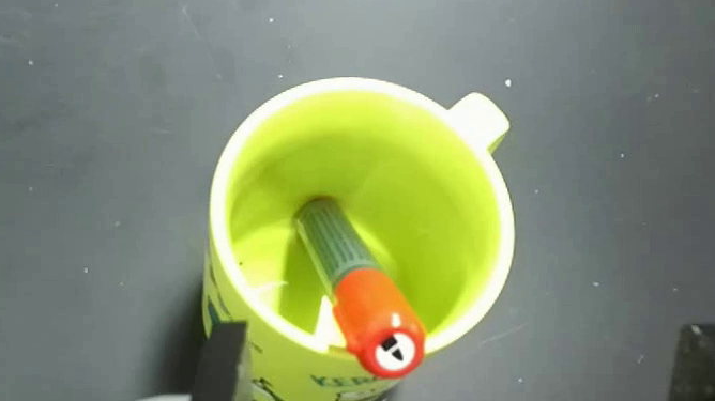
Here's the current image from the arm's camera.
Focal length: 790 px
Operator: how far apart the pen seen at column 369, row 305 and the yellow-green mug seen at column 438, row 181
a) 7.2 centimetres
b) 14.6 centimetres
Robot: a
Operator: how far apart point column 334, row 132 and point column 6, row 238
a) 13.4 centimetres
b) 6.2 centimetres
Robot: a
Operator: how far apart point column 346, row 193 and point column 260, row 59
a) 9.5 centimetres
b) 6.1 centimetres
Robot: a
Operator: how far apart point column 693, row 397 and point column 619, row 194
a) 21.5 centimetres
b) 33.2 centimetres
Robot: a
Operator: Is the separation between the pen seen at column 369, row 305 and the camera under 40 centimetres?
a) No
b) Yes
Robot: b
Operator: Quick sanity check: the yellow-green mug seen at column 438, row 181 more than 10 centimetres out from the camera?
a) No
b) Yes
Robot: b
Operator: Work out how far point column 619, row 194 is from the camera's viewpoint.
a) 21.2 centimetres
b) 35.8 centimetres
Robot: b
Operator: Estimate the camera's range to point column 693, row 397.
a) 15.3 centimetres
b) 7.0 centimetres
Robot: a
